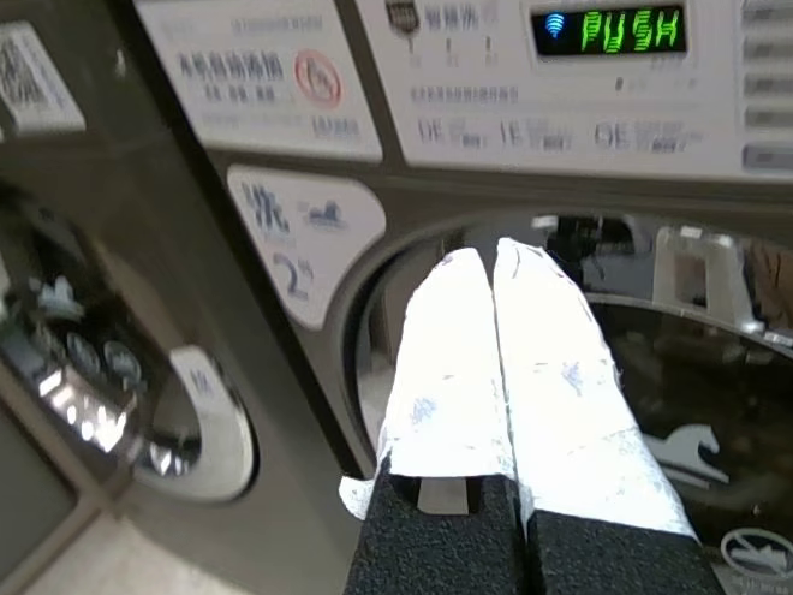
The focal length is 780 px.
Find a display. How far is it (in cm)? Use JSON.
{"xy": [618, 29], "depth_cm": 35.0}
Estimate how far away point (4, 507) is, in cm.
140.6
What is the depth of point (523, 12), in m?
0.368
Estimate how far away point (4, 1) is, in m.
0.595
